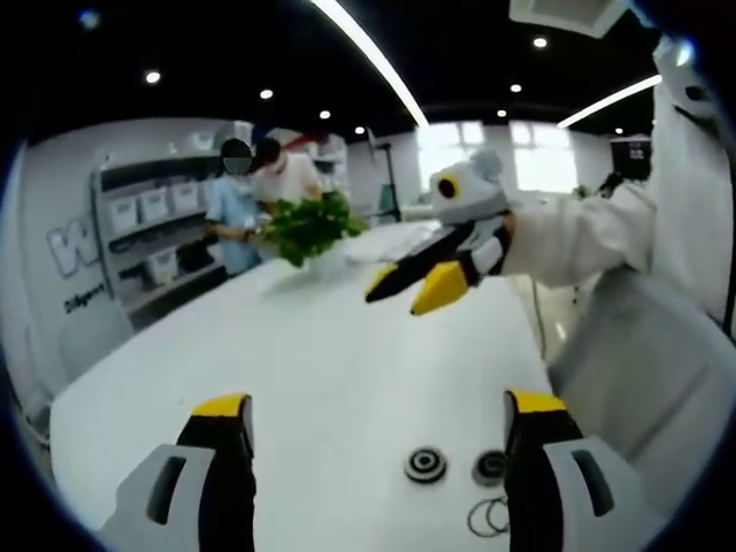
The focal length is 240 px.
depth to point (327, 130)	409.7 cm
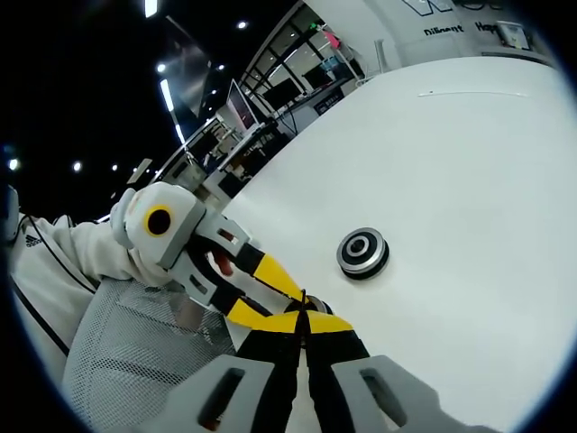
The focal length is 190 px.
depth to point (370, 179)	22.3 cm
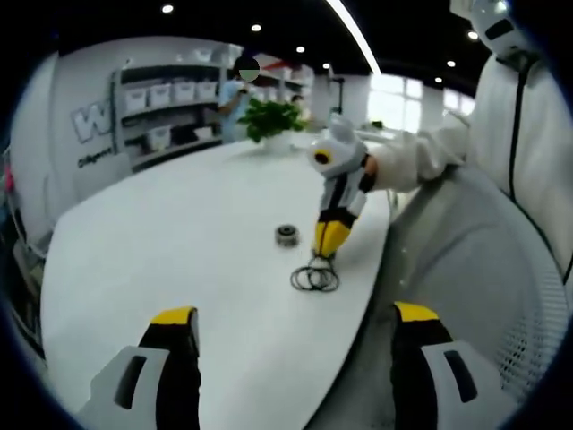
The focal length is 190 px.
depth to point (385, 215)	41.9 cm
